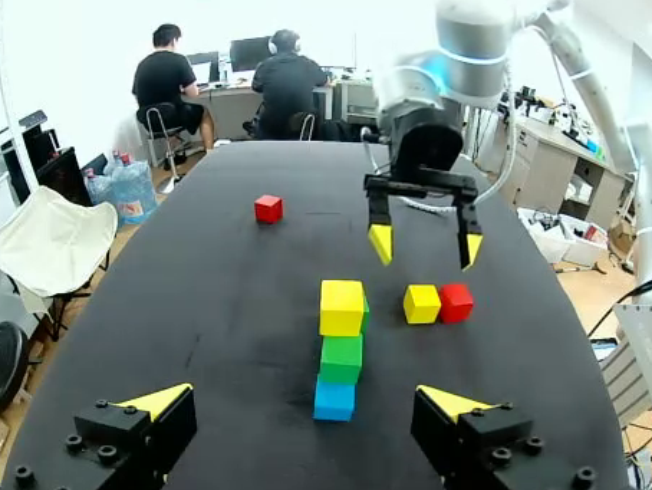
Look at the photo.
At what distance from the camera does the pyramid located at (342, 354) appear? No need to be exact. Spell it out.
Twenty-one centimetres
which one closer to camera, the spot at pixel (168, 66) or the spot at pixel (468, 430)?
The spot at pixel (468, 430)
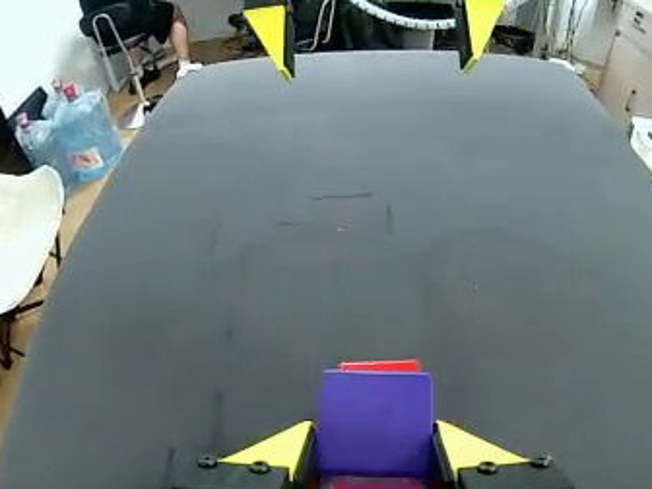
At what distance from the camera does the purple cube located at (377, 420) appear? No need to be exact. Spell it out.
Ten centimetres
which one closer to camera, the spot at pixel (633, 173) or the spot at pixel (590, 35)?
The spot at pixel (633, 173)
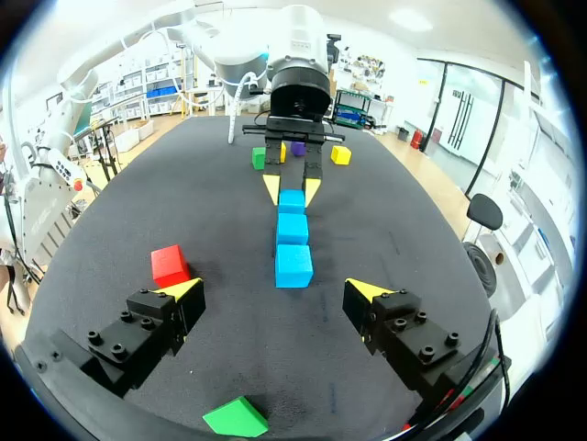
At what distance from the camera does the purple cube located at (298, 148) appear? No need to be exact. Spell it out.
Thirty-eight centimetres
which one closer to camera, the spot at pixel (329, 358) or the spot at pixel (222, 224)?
The spot at pixel (329, 358)
